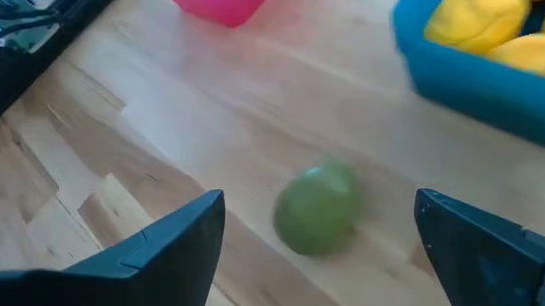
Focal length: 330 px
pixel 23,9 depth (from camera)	47cm.
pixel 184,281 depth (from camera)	8cm.
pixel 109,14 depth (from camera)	43cm.
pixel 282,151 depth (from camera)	25cm.
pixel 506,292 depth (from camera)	6cm.
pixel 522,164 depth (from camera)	18cm.
